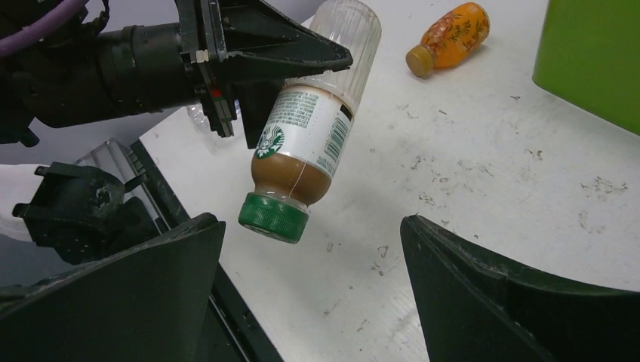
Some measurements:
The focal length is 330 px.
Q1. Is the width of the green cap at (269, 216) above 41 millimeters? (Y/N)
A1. N

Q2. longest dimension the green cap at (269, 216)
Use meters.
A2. 0.037 meters

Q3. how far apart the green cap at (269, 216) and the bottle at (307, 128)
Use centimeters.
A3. 5.5 centimeters

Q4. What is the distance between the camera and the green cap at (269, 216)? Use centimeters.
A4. 18.3 centimeters

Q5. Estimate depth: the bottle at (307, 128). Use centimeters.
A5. 19.1 centimeters

